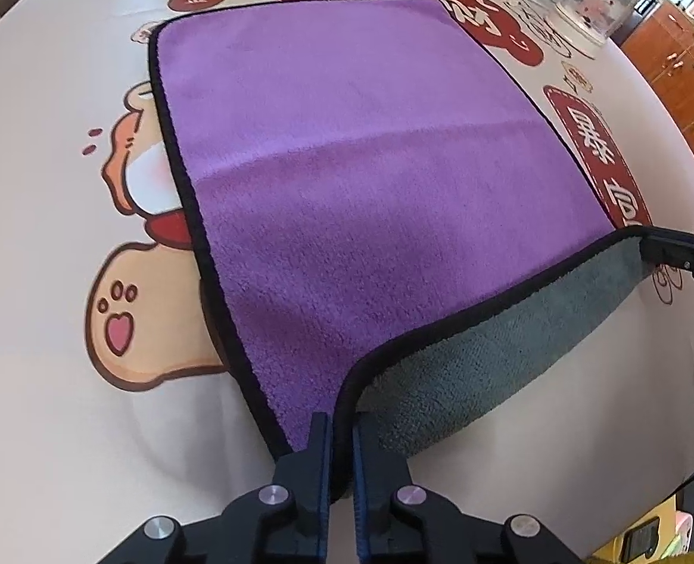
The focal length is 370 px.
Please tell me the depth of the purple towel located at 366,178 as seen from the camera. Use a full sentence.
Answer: The purple towel located at 366,178 lies at roughly 18.9 cm from the camera.
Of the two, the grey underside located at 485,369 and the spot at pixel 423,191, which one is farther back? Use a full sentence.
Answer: Out of the grey underside located at 485,369 and the spot at pixel 423,191, the one further from the camera is the spot at pixel 423,191.
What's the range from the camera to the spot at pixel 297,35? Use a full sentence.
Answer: Seen from the camera, the spot at pixel 297,35 lies at a depth of 22.8 cm.
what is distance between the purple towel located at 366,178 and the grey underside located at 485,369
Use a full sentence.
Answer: The straight-line distance between the purple towel located at 366,178 and the grey underside located at 485,369 is 11.2 cm.
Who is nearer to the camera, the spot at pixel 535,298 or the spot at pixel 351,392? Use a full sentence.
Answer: The spot at pixel 535,298 and the spot at pixel 351,392 differ in depth, and the closer of them is the spot at pixel 351,392.
